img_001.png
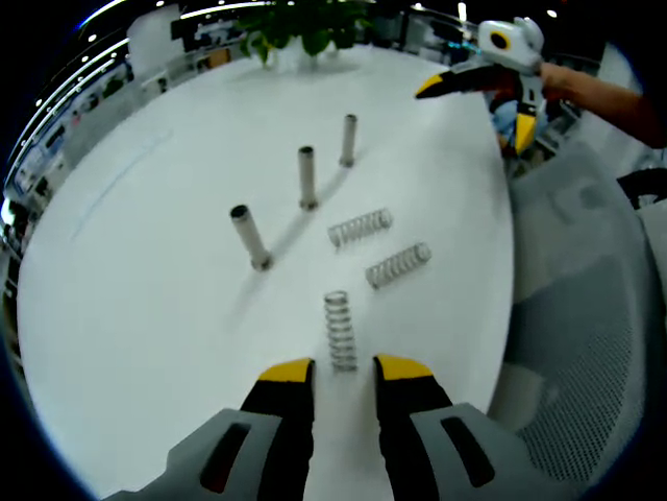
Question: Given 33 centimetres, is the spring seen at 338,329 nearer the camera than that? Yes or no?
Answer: yes

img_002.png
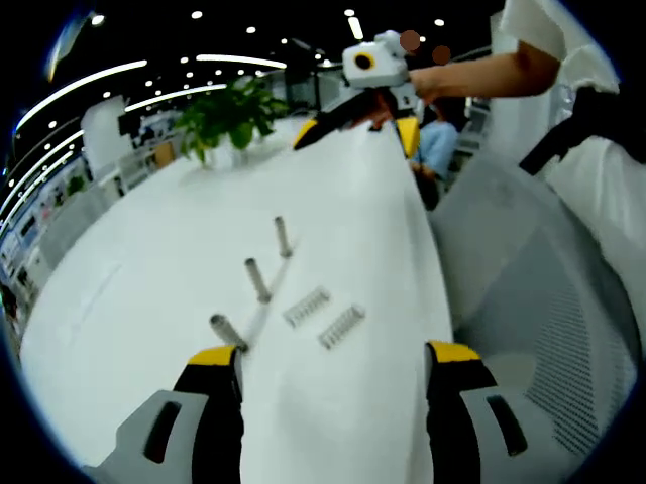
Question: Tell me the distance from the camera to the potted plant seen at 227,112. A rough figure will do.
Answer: Estimated at 48 centimetres.

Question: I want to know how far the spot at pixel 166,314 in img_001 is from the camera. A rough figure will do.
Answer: Close to 13 centimetres.

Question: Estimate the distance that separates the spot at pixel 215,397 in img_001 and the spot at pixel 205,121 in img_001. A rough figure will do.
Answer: About 41 centimetres.

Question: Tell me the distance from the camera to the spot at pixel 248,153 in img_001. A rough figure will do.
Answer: About 23 centimetres from the camera.

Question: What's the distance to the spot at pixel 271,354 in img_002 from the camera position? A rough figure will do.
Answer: 18 centimetres from the camera.

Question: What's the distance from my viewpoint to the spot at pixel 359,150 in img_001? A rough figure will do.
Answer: 24 centimetres from the camera.

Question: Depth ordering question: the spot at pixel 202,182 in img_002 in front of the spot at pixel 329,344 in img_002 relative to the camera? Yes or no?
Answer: no

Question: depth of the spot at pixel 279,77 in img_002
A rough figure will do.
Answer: It's 393 centimetres away.

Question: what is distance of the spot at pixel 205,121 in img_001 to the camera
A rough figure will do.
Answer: 29 centimetres or so.

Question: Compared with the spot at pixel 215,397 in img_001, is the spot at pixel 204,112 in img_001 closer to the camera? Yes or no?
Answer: no

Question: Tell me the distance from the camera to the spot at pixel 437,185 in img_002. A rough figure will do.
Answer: Close to 93 centimetres.

